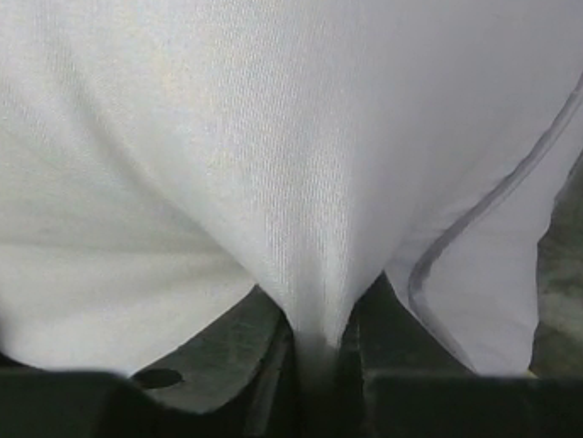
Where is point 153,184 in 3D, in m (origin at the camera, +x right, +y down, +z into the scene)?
(-0.025, -0.007, 0.124)

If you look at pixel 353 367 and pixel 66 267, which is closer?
pixel 353 367

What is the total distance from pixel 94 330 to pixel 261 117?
0.270 ft

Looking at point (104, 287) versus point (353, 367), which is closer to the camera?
point (353, 367)

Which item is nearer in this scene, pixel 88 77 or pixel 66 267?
pixel 88 77

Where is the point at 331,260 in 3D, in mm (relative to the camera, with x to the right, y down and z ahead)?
(6, 6, 106)

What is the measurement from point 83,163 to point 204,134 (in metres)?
0.033

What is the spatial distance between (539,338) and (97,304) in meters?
0.202

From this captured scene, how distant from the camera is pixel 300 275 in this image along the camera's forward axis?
0.106 m

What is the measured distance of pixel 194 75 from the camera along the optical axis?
0.107 meters

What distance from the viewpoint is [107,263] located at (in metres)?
0.153

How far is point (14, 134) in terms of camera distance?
12.9cm

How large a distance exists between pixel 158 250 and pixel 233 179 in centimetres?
4.7

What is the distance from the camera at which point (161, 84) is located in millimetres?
110

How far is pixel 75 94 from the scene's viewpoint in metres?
0.120

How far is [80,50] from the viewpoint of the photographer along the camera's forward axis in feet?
0.383

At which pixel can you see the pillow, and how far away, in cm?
(224,56), 10.7 cm

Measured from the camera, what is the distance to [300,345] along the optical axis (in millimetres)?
96
